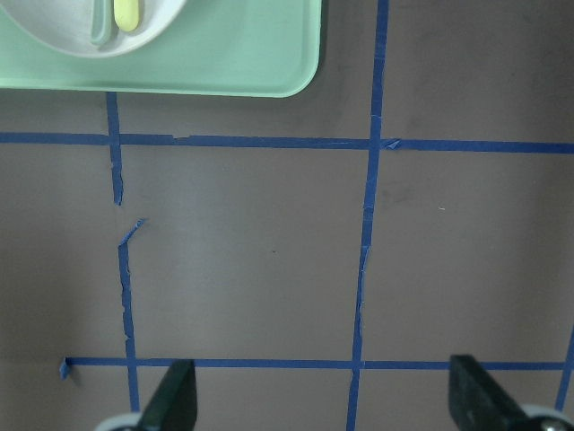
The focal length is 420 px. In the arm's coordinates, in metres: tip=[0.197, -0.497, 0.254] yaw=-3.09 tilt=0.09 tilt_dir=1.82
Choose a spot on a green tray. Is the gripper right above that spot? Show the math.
Green tray: pixel (224, 47)
Where the gripper would land: (297, 225)
Offset right in the picture: about -0.062 m
Offset up in the picture: about 0.166 m
Picture right, in the arm's axes = (cos(yaw), sin(yaw)) = (cos(-3.09), sin(-3.09)) = (-0.999, -0.052)
Picture up, in the arm's axes = (-sin(yaw), cos(yaw)) = (0.052, -0.999)
Move = offset right * picture right + offset up * picture up = -0.062 * (-0.999, -0.052) + 0.166 * (0.052, -0.999) = (0.071, -0.163) m
Goal = tip + move = (0.197, -0.497) + (0.071, -0.163) = (0.268, -0.660) m
Length of the move = sqrt(0.071^2 + (-0.163)^2) = 0.178 m
Lined up (within 0.02 m)? 0.178 >= 0.02, so no
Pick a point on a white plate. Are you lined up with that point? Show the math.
White plate: pixel (60, 22)
Where the gripper would land: (297, 225)
Offset right in the picture: about -0.202 m
Offset up in the picture: about 0.190 m
Picture right, in the arm's axes = (cos(yaw), sin(yaw)) = (cos(-3.09), sin(-3.09)) = (-0.999, -0.052)
Picture up, in the arm's axes = (-sin(yaw), cos(yaw)) = (0.052, -0.999)
Move = offset right * picture right + offset up * picture up = -0.202 * (-0.999, -0.052) + 0.190 * (0.052, -0.999) = (0.212, -0.179) m
Goal = tip + move = (0.197, -0.497) + (0.212, -0.179) = (0.409, -0.676) m
Length of the move = sqrt(0.212^2 + (-0.179)^2) = 0.277 m
Lined up (within 0.02 m)? 0.277 >= 0.02, so no
